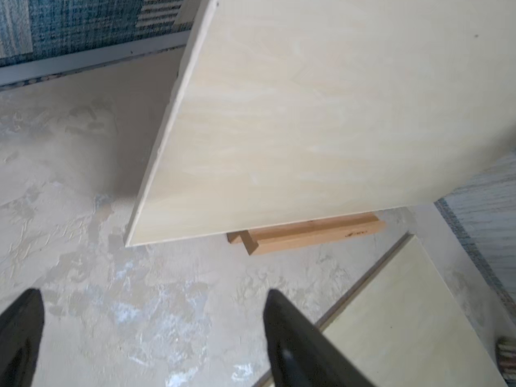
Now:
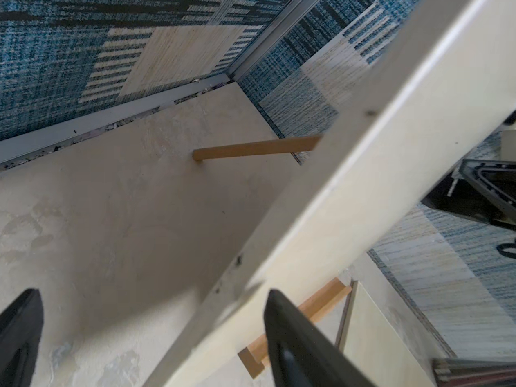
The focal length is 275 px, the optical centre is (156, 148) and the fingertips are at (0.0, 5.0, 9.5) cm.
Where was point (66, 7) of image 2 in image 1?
out of view
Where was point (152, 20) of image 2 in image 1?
out of view
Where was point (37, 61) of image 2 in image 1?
out of view
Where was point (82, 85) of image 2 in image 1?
[137, 8]
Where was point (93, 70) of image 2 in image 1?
out of view
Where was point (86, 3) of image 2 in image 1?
out of view
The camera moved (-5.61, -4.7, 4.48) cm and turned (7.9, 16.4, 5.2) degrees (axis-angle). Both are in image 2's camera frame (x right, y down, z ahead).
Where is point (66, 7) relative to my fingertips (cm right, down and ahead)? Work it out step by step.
In image 1: out of view, so can't triangulate
Estimated depth: about 20.9 cm
Right of the camera: about -6.9 cm
Down from the camera: about -10.1 cm
Offset = (right, down, depth) - fingertips = (-6.9, -10.1, 20.9) - (0.0, 5.0, 9.5) = (-6.9, -15.1, 11.4) cm
If I closed now, would that point be between the fingertips? no
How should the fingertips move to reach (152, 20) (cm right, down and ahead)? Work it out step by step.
In image 1: out of view, so can't triangulate
Estimated depth: about 29.1 cm
Right of the camera: about -0.4 cm
Down from the camera: about -12.7 cm
Offset = (right, down, depth) - fingertips = (-0.4, -12.7, 29.1) - (0.0, 5.0, 9.5) = (-0.4, -17.7, 19.6) cm
If I closed now, would that point be between the fingertips? no
